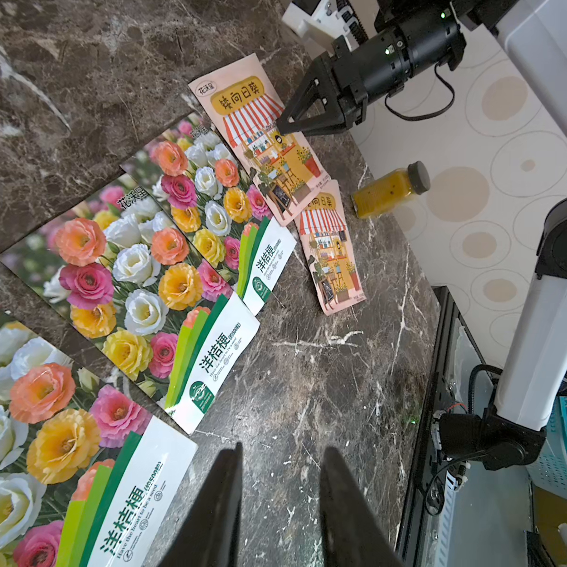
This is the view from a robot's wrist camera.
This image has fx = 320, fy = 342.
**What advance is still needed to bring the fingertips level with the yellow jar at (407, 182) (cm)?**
approximately 40.1 centimeters

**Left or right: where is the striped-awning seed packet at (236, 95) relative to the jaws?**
left

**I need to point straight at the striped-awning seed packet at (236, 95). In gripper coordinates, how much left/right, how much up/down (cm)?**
left 4.8 centimeters and up 10.3 centimeters

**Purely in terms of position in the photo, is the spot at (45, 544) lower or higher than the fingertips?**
lower

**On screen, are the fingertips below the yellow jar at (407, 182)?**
yes

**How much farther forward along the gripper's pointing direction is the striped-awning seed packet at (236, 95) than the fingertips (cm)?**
approximately 36.4 centimeters

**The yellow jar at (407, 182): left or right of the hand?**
right

